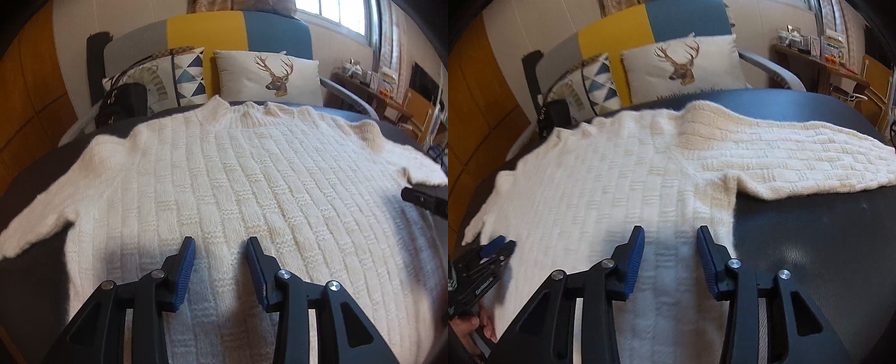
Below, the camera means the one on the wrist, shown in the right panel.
What's the camera depth reading for the spot at x=703, y=211?
Options: 9 cm | 14 cm
=> 14 cm
Find the depth of the spot at x=637, y=204.
Options: 10 cm | 16 cm
=> 16 cm
Where along the depth axis is the spot at x=803, y=118, counting from the camera?
Options: 20 cm | 39 cm
=> 20 cm
